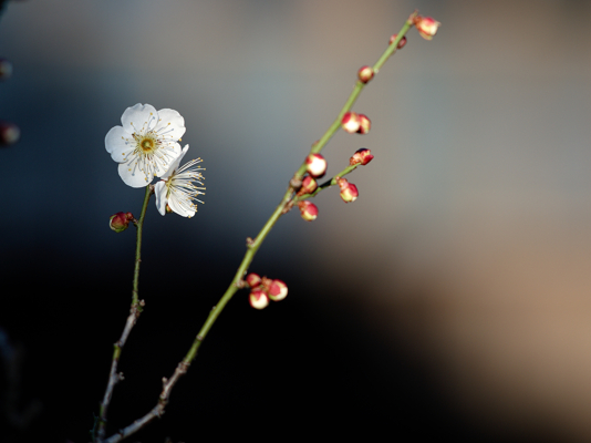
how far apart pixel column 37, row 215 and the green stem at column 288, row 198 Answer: roughly 7 in
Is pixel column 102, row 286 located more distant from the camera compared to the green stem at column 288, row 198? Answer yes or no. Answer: yes
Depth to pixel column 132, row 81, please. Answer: roughly 16 in
